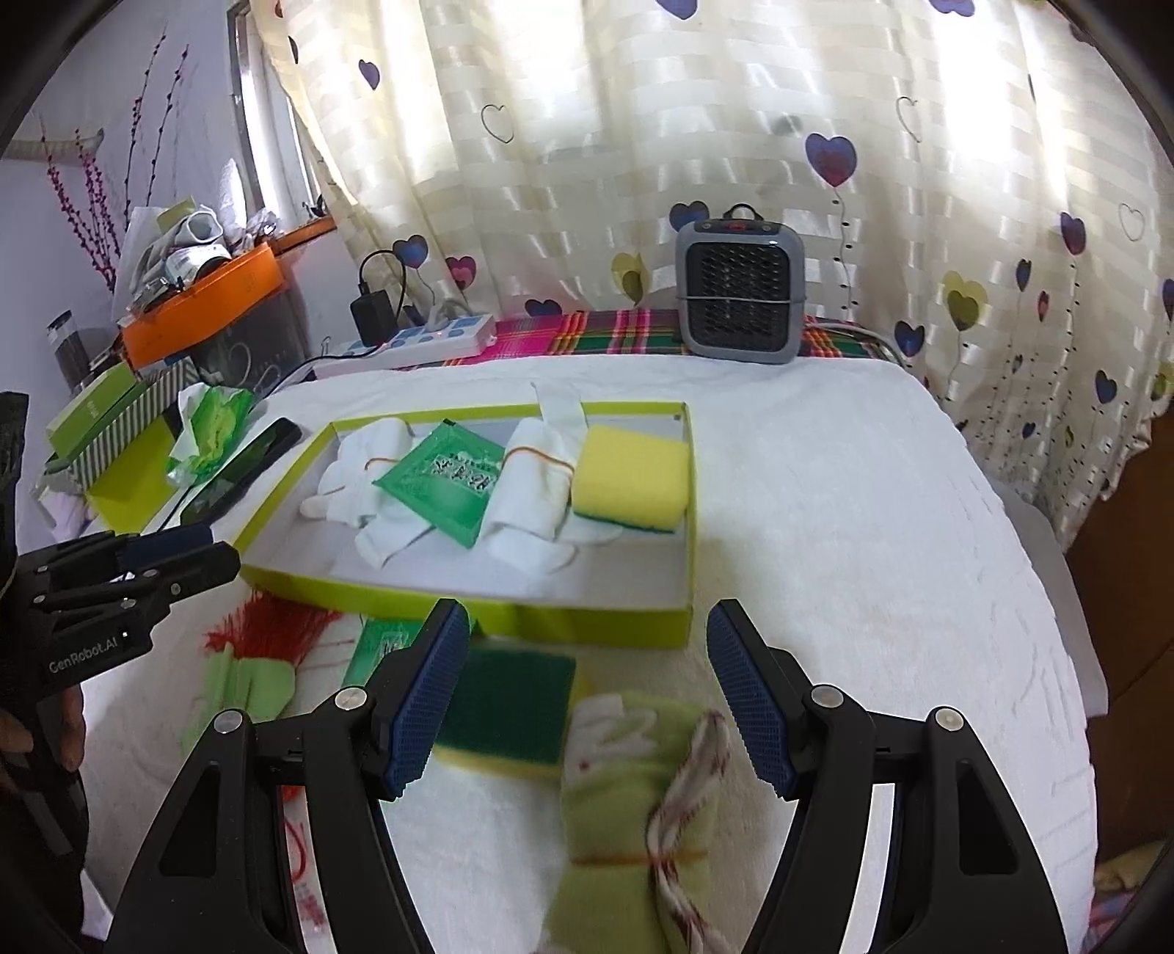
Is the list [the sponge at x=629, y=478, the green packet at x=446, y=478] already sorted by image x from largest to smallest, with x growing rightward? yes
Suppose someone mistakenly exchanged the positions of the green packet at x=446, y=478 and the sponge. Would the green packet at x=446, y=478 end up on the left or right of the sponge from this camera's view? right
